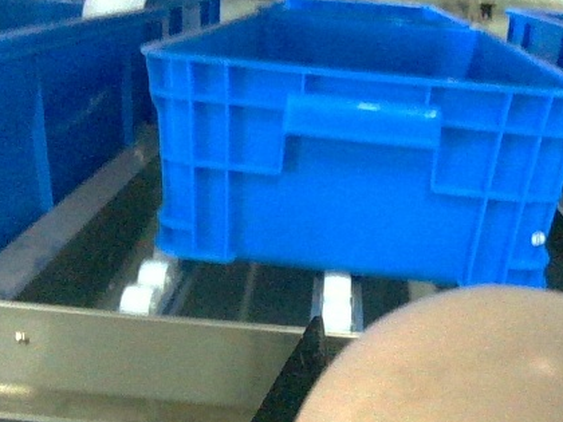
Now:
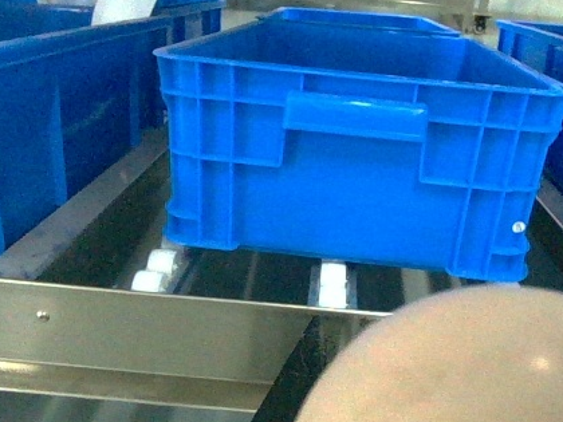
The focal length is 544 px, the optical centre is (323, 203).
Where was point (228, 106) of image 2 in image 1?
[223, 109]
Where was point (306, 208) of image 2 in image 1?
[308, 218]
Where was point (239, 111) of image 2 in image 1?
[235, 114]
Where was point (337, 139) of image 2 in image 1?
[342, 145]
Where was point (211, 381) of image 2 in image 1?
[205, 407]
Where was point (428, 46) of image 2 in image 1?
[436, 38]
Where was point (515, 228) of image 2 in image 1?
[534, 241]
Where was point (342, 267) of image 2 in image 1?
[347, 280]
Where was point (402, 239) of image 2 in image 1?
[412, 250]
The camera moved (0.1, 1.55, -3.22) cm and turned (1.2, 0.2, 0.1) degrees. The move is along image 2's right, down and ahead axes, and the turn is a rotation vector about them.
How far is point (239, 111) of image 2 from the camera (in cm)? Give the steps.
Match in image 1: (235, 114)
Lens distortion: small
With the camera's turn undone = (235, 114) rotated by (-1.2, -0.2, -0.1) degrees = (233, 126)
Disparity in y = 126 - 111 = 15 px
Pixels from centre = 126 - 203 = -77 px
Depth = (focal length * move down - pixels from centre * move ahead) / disparity = (544 * 1.55 - (-77) * (-3.22)) / 15 = (843.2 - 247.94) / 15 = 595.26 / 15 = 39.7 cm
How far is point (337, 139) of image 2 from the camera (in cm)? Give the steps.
Match in image 1: (342, 145)
Lens distortion: small
With the camera's turn undone = (342, 145) rotated by (-1.2, -0.2, -0.1) degrees = (340, 156)
Disparity in y = 156 - 139 = 17 px
Pixels from centre = 156 - 203 = -47 px
Depth = (focal length * move down - pixels from centre * move ahead) / disparity = (544 * 1.55 - (-47) * (-3.22)) / 17 = (843.2 - 151.34) / 17 = 691.86 / 17 = 40.7 cm
